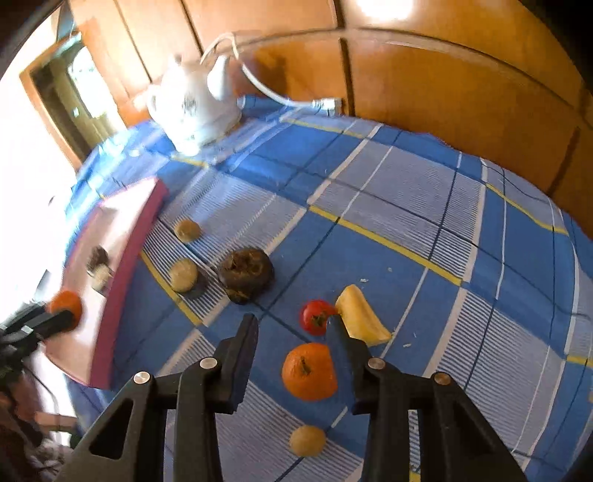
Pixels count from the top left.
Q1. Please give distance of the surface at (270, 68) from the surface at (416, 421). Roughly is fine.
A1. 22 inches.

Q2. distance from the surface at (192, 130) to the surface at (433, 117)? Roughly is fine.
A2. 16 inches.

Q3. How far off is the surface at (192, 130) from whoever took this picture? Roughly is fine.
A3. 13 inches.

